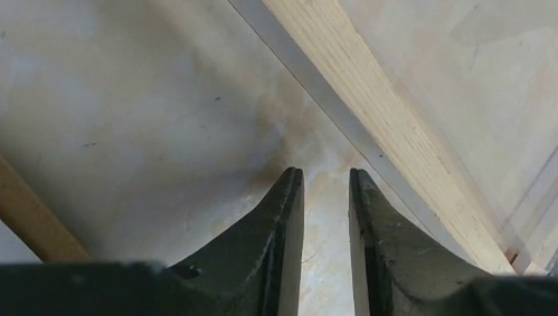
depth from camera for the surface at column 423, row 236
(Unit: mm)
~91mm
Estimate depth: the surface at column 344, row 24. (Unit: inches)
~4.6in
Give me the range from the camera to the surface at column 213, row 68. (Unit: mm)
~125mm
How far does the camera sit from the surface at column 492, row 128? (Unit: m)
~0.217m
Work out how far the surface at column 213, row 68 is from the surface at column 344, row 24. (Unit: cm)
~3.6cm
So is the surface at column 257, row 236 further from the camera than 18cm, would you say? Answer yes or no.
no
